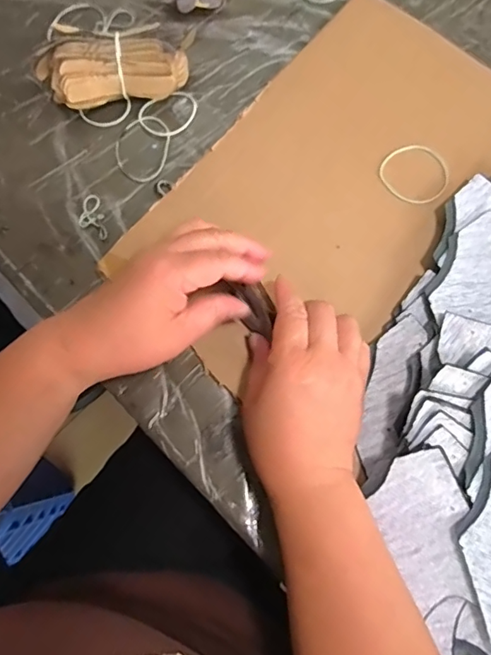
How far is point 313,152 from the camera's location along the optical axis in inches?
16.38

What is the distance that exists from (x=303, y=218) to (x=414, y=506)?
8.88 inches

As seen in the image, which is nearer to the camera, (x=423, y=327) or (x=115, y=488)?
(x=423, y=327)

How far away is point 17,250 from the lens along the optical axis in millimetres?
412

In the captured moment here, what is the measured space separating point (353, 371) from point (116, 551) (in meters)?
0.270

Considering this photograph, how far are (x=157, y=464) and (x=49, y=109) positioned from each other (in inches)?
13.16

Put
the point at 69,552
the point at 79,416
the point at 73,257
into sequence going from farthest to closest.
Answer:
the point at 79,416 → the point at 69,552 → the point at 73,257

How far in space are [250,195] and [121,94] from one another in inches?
5.85

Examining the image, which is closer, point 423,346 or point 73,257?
point 423,346

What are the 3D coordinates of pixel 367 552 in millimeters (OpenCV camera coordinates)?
(71, 130, 301)

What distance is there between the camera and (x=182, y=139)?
0.434m

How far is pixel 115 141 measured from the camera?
1.432ft

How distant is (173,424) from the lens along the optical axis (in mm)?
375

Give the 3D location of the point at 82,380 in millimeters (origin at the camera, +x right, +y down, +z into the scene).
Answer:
(-102, 32, 325)

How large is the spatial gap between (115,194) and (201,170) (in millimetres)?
74

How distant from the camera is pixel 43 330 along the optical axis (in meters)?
0.333

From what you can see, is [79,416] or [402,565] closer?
[402,565]

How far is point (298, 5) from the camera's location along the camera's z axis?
18.29 inches

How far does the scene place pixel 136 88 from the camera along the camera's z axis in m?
0.421

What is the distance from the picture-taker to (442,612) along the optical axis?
33.4 centimetres

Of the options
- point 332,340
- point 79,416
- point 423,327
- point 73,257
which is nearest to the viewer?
point 332,340

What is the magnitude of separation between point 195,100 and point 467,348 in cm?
31.2

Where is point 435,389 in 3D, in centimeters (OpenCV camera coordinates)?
(12.7, 4.0, 33.6)
